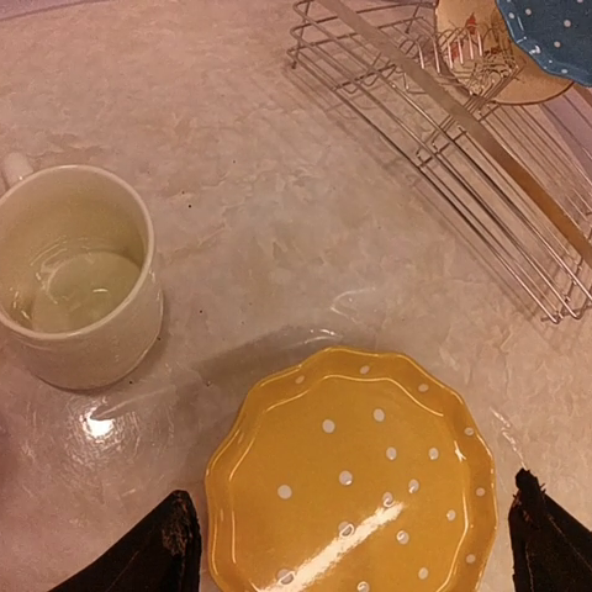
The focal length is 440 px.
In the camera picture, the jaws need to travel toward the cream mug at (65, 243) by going up.
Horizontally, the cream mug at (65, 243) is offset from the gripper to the left.
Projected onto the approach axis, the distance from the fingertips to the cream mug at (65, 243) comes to one hundred fifty-two millimetres.
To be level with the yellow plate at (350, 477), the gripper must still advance one hundred four millimetres.
